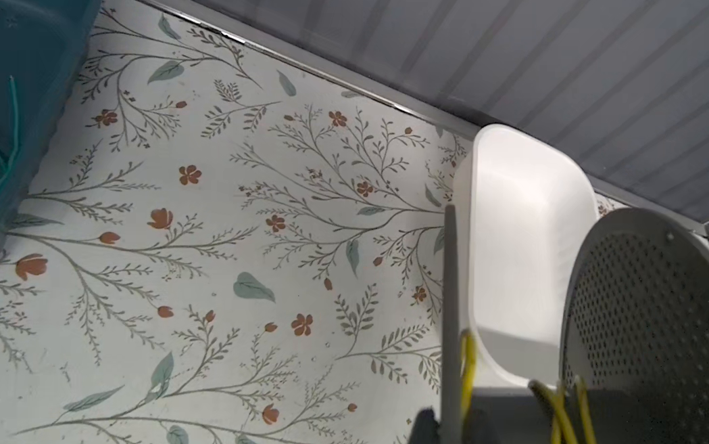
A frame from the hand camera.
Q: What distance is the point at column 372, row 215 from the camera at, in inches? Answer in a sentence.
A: Measured from the camera, the point at column 372, row 215 is 17.2 inches away.
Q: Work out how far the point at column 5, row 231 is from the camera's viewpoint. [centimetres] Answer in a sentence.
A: Along the camera's viewing axis, the point at column 5, row 231 is 32.6 centimetres out.
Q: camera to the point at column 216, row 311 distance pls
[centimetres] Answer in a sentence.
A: The point at column 216, row 311 is at a depth of 36.2 centimetres.
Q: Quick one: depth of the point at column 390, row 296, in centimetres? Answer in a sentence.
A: Looking through the camera, the point at column 390, row 296 is about 41.1 centimetres away.
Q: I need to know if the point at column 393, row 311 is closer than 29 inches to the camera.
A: yes
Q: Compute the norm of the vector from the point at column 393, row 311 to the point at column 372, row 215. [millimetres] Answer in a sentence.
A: From the point at column 393, row 311 to the point at column 372, row 215 it is 86 millimetres.
